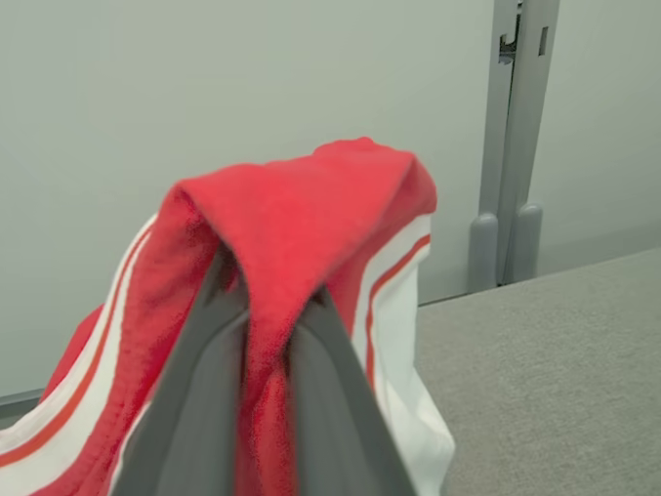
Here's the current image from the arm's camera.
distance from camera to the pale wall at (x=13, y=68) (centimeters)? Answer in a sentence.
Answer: The pale wall at (x=13, y=68) lies at roughly 46.0 centimeters from the camera.
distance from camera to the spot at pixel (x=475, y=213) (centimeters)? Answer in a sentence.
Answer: The spot at pixel (x=475, y=213) lies at roughly 73.7 centimeters from the camera.
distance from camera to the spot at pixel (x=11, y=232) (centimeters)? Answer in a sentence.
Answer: The spot at pixel (x=11, y=232) lies at roughly 57.5 centimeters from the camera.
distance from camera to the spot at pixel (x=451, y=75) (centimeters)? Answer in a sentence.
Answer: The spot at pixel (x=451, y=75) lies at roughly 59.3 centimeters from the camera.
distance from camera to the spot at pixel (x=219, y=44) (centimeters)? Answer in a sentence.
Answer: The spot at pixel (x=219, y=44) lies at roughly 50.2 centimeters from the camera.
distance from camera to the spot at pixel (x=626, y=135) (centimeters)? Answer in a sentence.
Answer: The spot at pixel (x=626, y=135) lies at roughly 71.3 centimeters from the camera.
